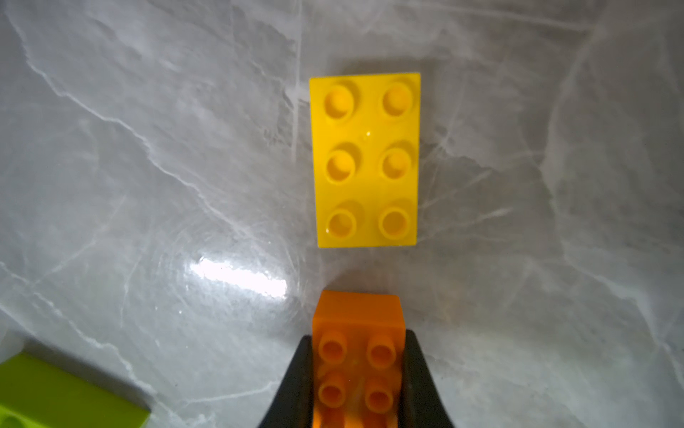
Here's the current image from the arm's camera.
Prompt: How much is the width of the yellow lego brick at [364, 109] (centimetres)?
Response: about 3.1 cm

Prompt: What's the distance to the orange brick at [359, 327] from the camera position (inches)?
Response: about 3.2 in

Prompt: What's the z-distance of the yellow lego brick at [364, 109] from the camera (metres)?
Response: about 0.068 m

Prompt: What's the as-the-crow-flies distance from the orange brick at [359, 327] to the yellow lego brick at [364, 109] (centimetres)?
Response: about 6.5 cm

